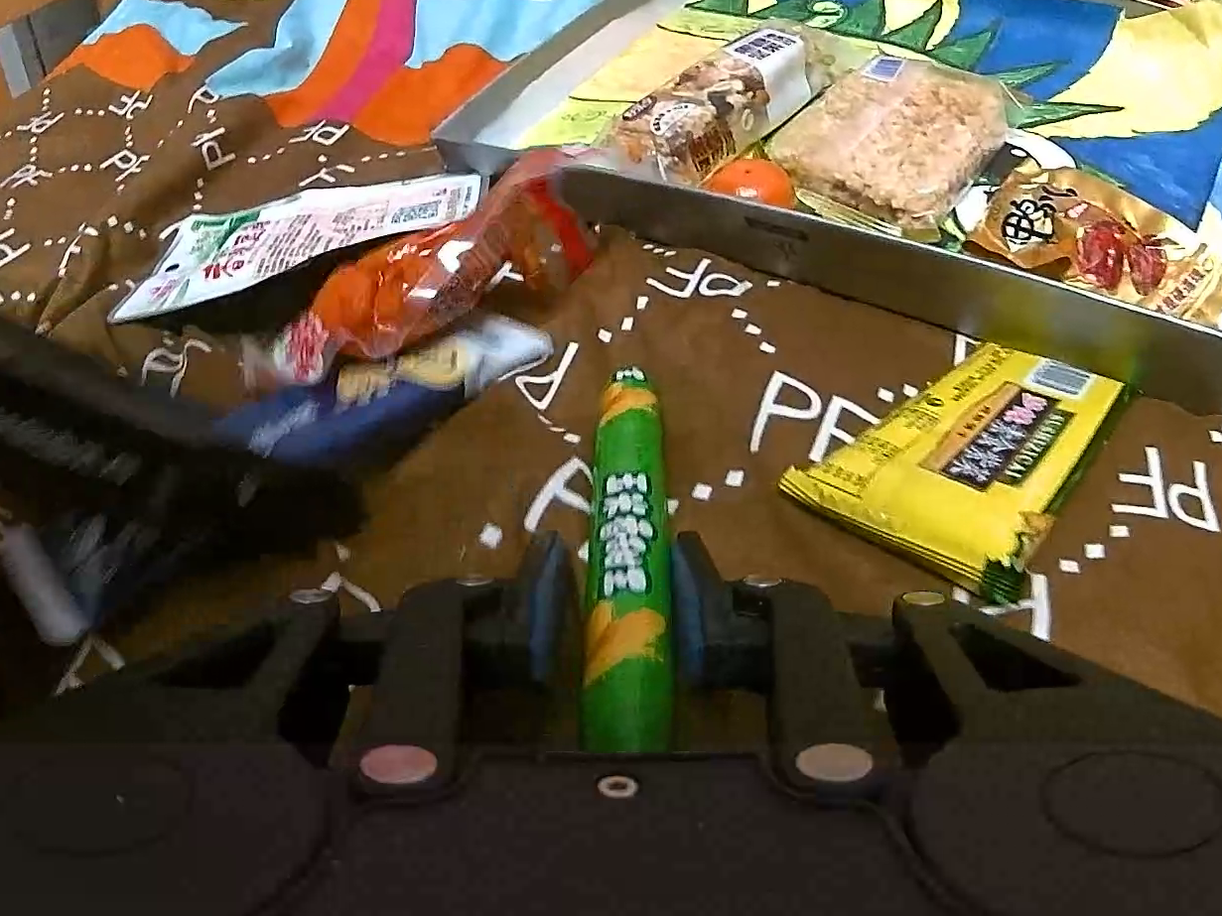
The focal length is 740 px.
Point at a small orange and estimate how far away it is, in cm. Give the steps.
Position in the image: (754, 180)
Edges: (716, 169), (794, 188)
Span in the image = √((794 - 716)² + (188 - 169)²) = 80 px
Actual span ≈ 3.0 cm
Distance = focal length · actual span / span in the image = 740 · 3.0 / 80 = 27.8 cm
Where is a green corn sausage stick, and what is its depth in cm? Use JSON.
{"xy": [627, 562], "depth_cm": 12.9}
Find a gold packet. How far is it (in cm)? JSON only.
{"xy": [1096, 247], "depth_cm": 20.9}
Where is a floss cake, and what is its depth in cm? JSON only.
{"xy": [896, 134], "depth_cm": 27.0}
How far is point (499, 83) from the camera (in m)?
0.360
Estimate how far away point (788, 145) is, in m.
0.282
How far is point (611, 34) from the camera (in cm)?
40.5
